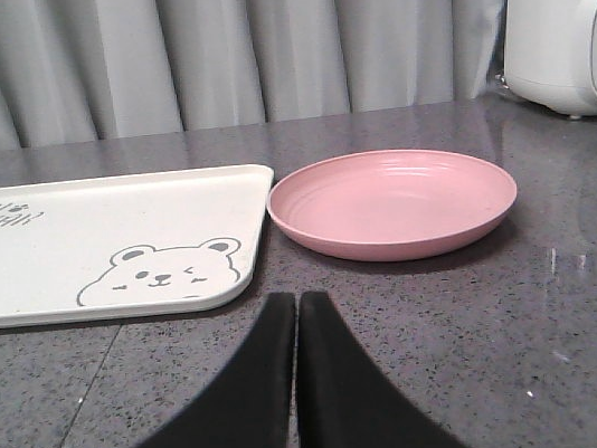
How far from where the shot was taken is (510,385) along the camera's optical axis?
27.7 cm

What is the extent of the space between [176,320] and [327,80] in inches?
21.24

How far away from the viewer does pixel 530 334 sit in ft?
1.014

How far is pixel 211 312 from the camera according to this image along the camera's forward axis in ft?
1.197

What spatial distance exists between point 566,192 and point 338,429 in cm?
46.3

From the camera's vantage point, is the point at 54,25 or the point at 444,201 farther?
the point at 54,25

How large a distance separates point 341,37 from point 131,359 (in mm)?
602

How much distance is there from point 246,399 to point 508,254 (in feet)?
1.141

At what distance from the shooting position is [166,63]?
79.4 cm

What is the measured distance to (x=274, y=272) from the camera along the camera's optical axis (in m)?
0.403

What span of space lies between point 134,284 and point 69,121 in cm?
52.3

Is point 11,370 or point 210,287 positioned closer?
point 11,370

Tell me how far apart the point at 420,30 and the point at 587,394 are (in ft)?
2.057

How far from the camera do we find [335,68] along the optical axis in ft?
2.631

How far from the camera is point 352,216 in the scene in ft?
1.517

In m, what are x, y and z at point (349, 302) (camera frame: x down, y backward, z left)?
(0.050, -0.357, -0.033)

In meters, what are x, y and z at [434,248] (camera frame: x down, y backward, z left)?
(0.016, -0.371, -0.091)

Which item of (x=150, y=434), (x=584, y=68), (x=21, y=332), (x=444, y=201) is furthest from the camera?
(x=584, y=68)

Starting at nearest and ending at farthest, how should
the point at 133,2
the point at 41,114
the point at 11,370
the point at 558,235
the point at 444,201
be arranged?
the point at 11,370, the point at 558,235, the point at 444,201, the point at 133,2, the point at 41,114

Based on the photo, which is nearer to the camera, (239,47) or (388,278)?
(388,278)

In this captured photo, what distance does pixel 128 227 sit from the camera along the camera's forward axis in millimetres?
505

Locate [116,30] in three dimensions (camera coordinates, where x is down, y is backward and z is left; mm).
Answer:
(-275, -774, 257)

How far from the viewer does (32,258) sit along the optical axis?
0.467 metres
